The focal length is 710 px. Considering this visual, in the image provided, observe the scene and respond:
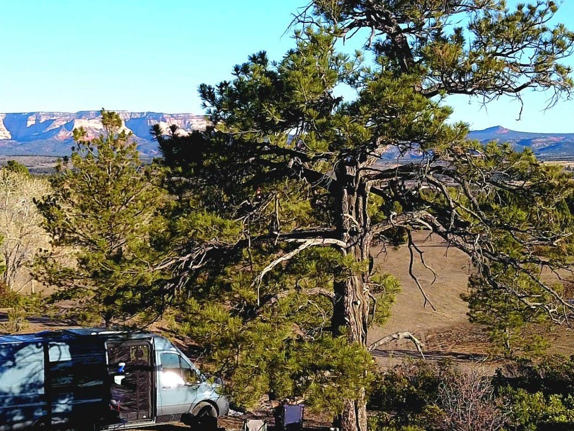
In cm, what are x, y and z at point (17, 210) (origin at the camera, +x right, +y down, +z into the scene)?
(-1513, -29, 3866)

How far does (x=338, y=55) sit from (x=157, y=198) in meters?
12.3

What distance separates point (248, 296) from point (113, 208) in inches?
459

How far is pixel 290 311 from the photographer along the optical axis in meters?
9.43

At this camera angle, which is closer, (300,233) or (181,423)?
(300,233)

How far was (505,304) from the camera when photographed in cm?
954

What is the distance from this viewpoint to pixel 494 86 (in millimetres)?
9055

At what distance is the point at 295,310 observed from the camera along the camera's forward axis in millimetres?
9573

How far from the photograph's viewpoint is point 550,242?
905 centimetres

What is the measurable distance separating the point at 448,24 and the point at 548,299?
3.67 m

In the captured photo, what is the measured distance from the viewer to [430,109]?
26.8 ft

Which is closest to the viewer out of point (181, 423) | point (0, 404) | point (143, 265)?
point (143, 265)

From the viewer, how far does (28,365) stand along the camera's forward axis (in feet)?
37.7

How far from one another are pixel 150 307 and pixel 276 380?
2353 millimetres

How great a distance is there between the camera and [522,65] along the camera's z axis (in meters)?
8.82

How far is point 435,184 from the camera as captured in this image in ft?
31.8

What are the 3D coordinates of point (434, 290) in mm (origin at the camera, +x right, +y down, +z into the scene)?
(7878, 4099, 39351)

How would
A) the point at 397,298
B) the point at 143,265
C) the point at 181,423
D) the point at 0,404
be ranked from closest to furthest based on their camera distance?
1. the point at 143,265
2. the point at 0,404
3. the point at 181,423
4. the point at 397,298

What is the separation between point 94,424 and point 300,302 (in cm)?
477

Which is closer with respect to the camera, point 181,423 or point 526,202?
point 526,202

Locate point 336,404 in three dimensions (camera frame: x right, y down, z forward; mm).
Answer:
(537, 2106, 7935)

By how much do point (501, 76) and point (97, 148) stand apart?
1364 centimetres

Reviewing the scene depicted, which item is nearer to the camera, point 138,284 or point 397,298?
point 138,284
